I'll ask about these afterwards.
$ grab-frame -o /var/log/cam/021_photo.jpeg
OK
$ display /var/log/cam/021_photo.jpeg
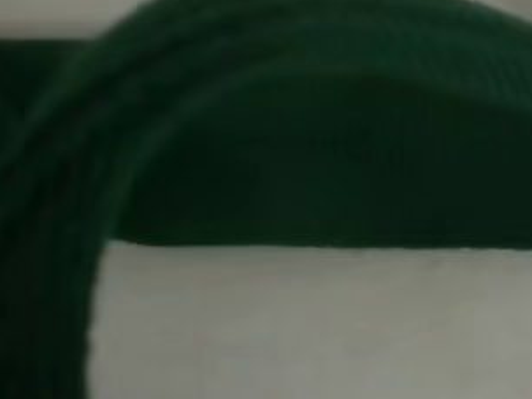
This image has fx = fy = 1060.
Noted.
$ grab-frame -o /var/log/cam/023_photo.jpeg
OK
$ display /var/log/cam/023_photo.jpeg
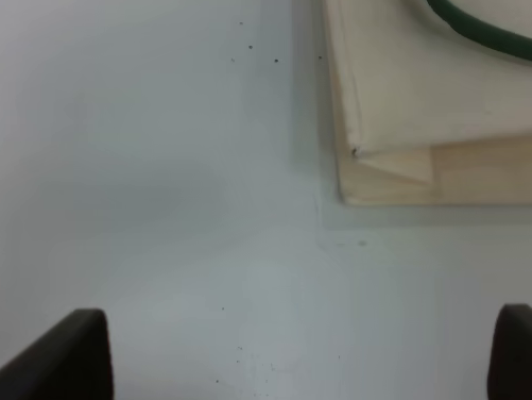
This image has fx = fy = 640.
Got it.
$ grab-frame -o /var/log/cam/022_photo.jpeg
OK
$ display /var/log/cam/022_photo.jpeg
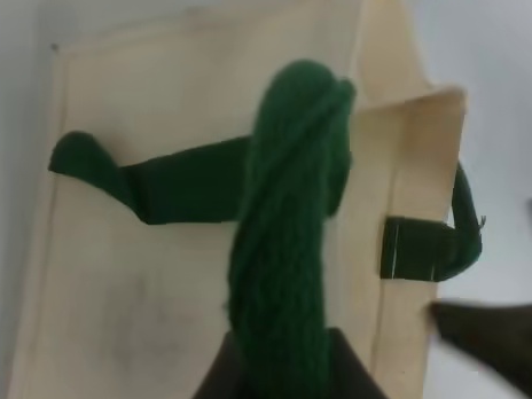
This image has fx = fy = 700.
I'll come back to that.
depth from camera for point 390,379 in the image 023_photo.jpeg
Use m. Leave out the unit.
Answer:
0.358
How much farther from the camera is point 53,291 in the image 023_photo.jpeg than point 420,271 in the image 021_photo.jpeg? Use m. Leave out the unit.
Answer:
0.097
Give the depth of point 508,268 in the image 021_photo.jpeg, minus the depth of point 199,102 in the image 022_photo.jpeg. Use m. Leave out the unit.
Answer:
-0.153
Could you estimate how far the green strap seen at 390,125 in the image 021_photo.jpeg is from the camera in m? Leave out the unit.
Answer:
0.273
